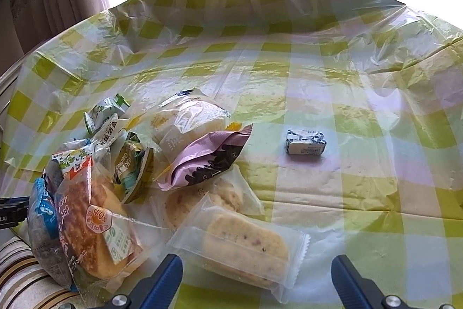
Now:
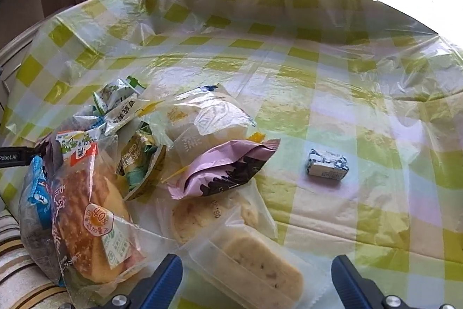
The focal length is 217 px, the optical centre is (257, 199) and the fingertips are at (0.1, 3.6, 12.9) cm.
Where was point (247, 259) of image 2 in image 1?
[230, 234]
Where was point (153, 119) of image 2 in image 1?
[140, 130]
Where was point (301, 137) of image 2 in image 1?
[279, 122]
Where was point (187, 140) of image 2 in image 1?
[170, 140]
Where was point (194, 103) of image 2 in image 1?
[173, 108]
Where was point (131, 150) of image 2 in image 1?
[123, 159]
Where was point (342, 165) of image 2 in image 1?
[319, 139]
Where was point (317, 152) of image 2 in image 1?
[293, 132]
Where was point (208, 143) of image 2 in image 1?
[190, 139]
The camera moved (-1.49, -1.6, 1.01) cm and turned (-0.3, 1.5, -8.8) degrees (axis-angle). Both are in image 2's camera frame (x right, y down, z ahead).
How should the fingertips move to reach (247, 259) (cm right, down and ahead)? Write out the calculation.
In image 1: (230, 234)
Lens distortion: small
With the camera's turn undone = (230, 234) rotated by (0.3, -1.5, 8.8) degrees = (219, 228)
Disparity in y = 228 − 259 = -31 px
Pixels from centre = 228 − 199 = 29 px
Depth = (focal length × move down − pixels from centre × move ahead) ÷ disparity = (217 × (-1.6) − 29 × 1.01) ÷ (-31) = (-347.2 − 29.29) ÷ (-31) = -376.49 ÷ (-31) = 12.1 cm
Right of the camera ≈ -0.5 cm
Down from the camera ≈ 3.5 cm
Offset = (right, down, depth) − fingertips = (-0.5, 3.5, 12.1) − (0.1, 3.6, 12.9) = (-0.6, -0.1, -0.8) cm
Between the fingers? yes
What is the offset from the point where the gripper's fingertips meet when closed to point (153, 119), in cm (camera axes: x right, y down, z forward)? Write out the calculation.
In image 1: (140, 130)
Lens distortion: too large to triangulate
Estimated depth ≈ 16.8 cm
Right of the camera ≈ -9.2 cm
Down from the camera ≈ -7.1 cm
Offset = (right, down, depth) − fingertips = (-9.2, -7.1, 16.8) − (0.1, 3.6, 12.9) = (-9.3, -10.7, 3.9) cm
Between the fingers? no
